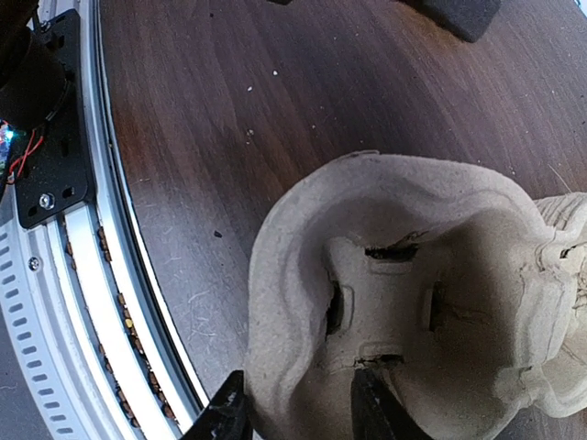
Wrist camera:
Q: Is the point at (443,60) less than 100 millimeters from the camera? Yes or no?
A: No.
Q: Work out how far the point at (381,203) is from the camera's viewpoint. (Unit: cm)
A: 8.7 centimeters.
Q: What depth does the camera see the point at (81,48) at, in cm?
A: 19.5 centimeters.
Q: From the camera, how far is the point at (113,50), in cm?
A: 19.9 centimeters.
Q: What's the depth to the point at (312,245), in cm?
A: 9.3 centimeters.
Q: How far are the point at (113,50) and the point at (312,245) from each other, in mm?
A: 238 millimeters.
